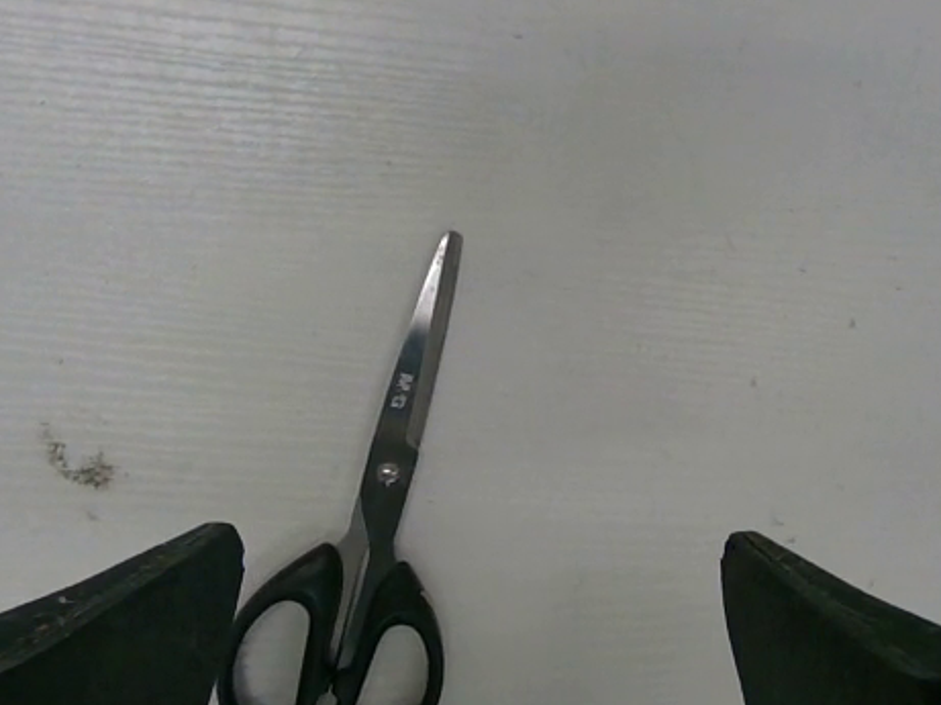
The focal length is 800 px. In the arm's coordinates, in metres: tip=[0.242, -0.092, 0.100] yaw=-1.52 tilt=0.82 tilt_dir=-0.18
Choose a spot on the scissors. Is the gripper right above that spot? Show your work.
Scissors: at (354, 587)
Where the gripper would land: (417, 483)
Gap right in the picture ≈ -0.019 m
Gap up in the picture ≈ -0.029 m
Picture right, in the arm's axes = (cos(yaw), sin(yaw)) = (cos(-1.52), sin(-1.52)) = (0.051, -0.999)
Picture up, in the arm's axes = (-sin(yaw), cos(yaw)) = (0.999, 0.051)
Move = gap right × picture right + gap up × picture up = -0.019 × (0.051, -0.999) + (-0.029) × (0.999, 0.051) = (-0.030, 0.018) m
New position = tip + move = (0.242, -0.092) + (-0.030, 0.018) = (0.212, -0.074) m
Distance to move = √((-0.030)² + 0.018²) = 0.035 m
Lined up (within 0.02 m)? 0.035 ≥ 0.02, so no
